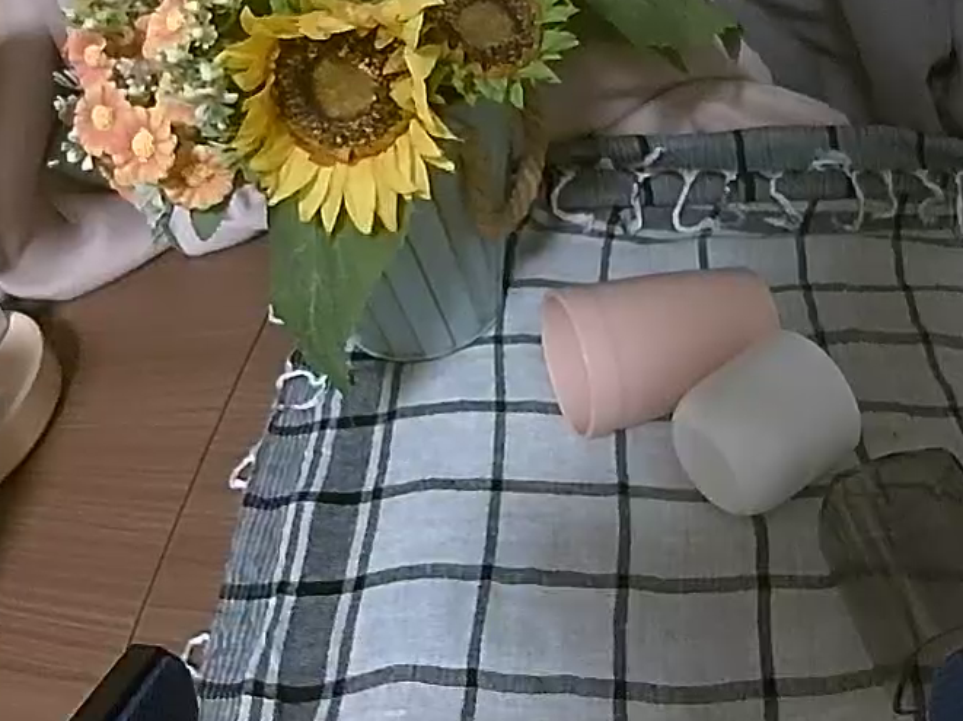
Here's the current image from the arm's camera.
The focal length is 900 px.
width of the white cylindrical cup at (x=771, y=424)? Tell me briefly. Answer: Approximately 8.1 cm.
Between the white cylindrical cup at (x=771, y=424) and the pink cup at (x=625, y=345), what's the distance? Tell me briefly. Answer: About 7.7 cm, straight-line.
